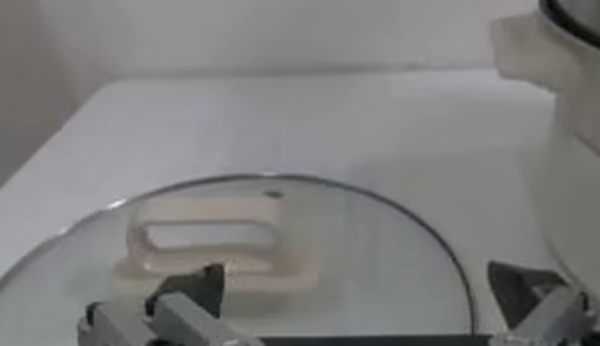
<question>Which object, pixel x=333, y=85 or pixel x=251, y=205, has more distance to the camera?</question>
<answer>pixel x=333, y=85</answer>
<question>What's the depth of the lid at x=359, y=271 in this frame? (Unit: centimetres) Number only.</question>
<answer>39.7</answer>
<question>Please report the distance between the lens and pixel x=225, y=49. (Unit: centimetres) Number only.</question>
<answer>69.4</answer>
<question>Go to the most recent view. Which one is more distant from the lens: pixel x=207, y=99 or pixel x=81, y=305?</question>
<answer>pixel x=207, y=99</answer>
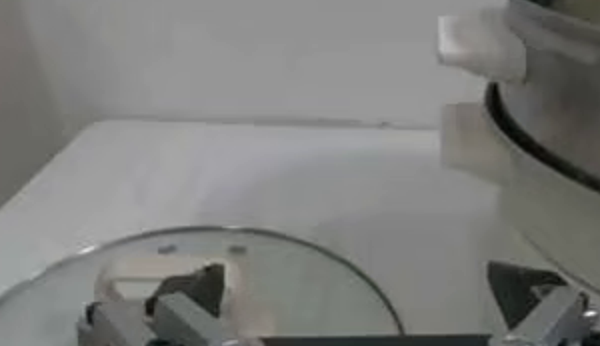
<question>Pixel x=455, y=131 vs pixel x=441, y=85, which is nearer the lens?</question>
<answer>pixel x=455, y=131</answer>
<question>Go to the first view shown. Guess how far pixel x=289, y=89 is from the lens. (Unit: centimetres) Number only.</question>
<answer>65.6</answer>
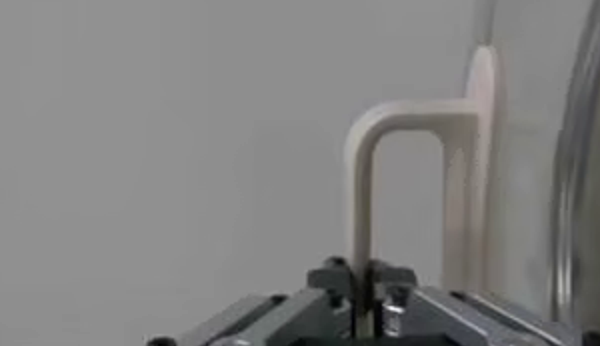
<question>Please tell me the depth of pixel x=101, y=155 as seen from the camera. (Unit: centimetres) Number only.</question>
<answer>55.4</answer>
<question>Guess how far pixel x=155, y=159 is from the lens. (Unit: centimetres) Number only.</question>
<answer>55.3</answer>
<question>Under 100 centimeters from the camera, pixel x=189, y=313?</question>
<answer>Yes</answer>
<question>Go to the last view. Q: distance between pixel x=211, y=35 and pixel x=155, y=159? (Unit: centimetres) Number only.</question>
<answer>11.3</answer>
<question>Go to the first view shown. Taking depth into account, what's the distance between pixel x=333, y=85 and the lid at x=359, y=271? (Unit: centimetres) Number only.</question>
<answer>30.1</answer>
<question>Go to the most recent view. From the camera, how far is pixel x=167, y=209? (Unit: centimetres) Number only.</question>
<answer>56.2</answer>
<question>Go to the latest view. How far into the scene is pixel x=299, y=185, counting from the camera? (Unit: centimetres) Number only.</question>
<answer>55.3</answer>
